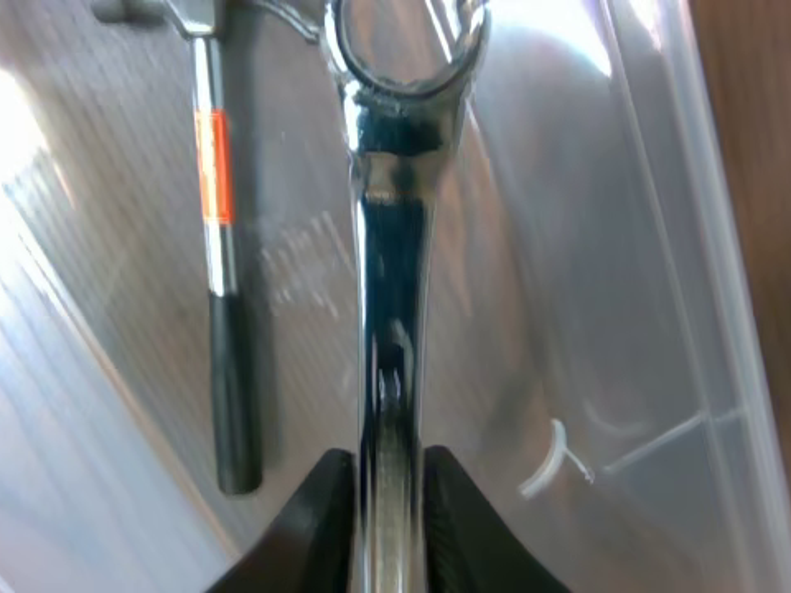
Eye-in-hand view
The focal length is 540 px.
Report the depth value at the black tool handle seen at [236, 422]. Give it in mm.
about 208 mm

